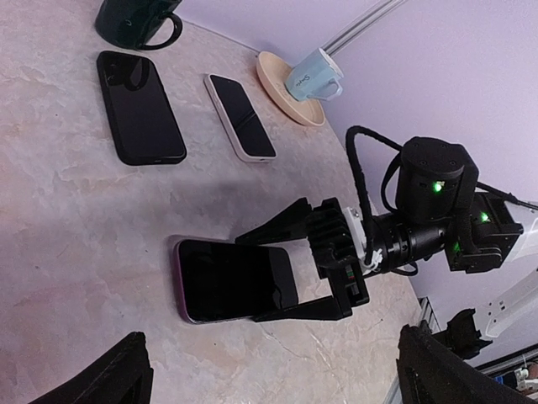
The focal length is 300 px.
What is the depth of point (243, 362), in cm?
23.4
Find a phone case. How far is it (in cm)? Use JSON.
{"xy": [249, 159], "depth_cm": 37.8}
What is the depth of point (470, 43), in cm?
55.4
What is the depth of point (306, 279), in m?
0.356
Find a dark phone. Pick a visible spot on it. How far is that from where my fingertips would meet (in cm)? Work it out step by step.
Where the fingertips would meet: pixel (273, 349), depth ≈ 9.4 cm
Dark phone: pixel (230, 281), depth ≈ 25.9 cm
Forward = object depth - fingertip depth = 25.9 - 9.4 = 16.5 cm
Right of the fingertips ≈ -3.6 cm
Down from the fingertips ≈ 2.0 cm
Total distance = √(forward² + right² + down²) = √(16.5² + (-3.6)² + 2.0²) = 17.0 cm
